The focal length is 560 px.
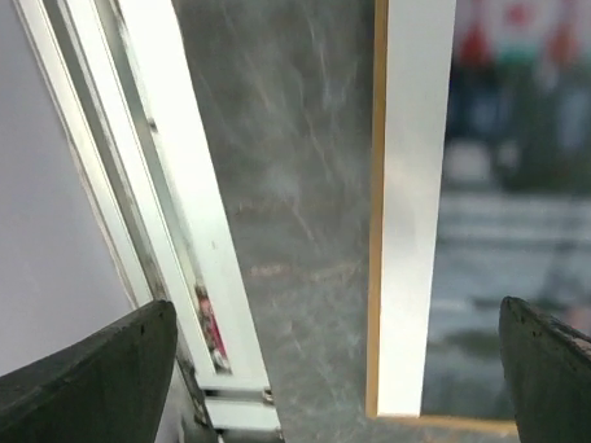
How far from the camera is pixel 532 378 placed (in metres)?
0.117

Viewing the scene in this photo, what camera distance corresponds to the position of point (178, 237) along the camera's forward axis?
0.233 metres

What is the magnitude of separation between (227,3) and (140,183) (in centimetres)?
9.4

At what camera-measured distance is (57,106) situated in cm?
24.1

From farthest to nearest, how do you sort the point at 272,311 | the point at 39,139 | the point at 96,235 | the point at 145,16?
the point at 96,235 > the point at 39,139 > the point at 272,311 > the point at 145,16

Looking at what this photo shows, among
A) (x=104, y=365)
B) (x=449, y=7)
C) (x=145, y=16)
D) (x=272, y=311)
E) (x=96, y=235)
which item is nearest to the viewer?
(x=104, y=365)

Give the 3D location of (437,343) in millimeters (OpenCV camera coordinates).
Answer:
(53, 45, 202)

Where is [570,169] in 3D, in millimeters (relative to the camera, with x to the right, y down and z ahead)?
(80, -15, 157)

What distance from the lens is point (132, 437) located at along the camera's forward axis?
0.118 meters

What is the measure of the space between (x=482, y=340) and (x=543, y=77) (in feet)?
0.320

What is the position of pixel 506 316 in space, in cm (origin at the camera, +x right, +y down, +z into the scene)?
(5.3, 2.4, 13.6)

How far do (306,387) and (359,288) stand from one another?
6.0cm

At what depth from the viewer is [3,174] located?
0.217 metres

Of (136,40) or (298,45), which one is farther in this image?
(136,40)

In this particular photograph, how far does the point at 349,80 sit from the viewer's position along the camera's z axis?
0.523 feet

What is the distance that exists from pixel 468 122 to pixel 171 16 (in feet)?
0.312

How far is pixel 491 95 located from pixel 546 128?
1.9 centimetres

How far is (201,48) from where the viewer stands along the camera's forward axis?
165mm

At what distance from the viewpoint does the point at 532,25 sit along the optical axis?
0.139m

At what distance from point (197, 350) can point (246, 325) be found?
0.035 m

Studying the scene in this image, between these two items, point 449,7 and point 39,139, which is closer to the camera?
point 449,7

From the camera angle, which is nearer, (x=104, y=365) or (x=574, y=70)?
(x=104, y=365)

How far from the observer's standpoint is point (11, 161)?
0.221 meters
